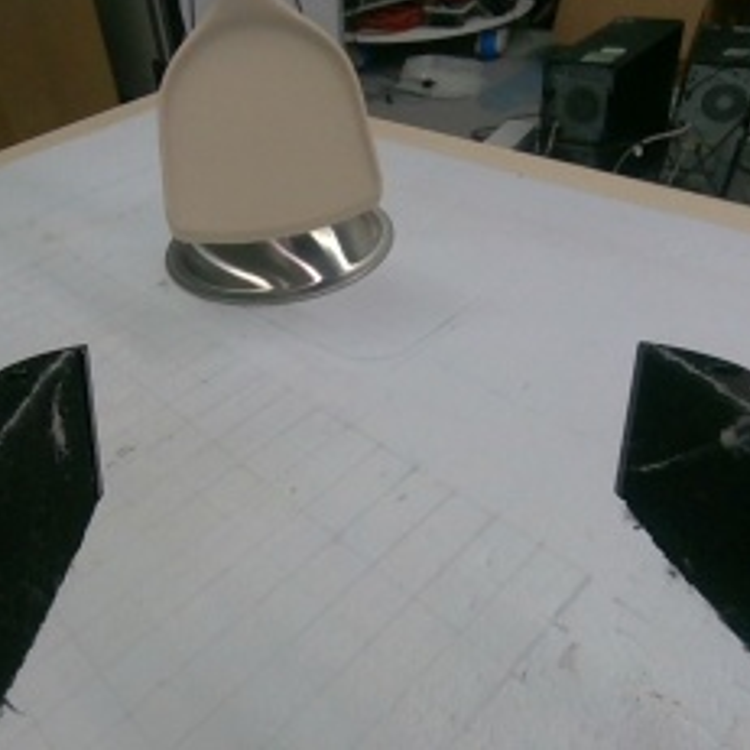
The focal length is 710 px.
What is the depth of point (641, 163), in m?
1.66
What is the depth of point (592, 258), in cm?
40.2
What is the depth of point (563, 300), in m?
0.37
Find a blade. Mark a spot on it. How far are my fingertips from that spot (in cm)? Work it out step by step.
Where the fingertips would meet: at (341, 400), depth ≈ 11.2 cm
Blade: at (264, 125), depth ≈ 38.2 cm
Ahead = object depth - fingertip depth = 38.2 - 11.2 = 27.0 cm
Right of the fingertips ≈ -2.0 cm
Down from the fingertips ≈ -13.3 cm
Straight-line distance = sqrt(ahead^2 + right^2 + down^2) = sqrt(27.0^2 + (-2.0)^2 + (-13.3)^2) = 30.2 cm
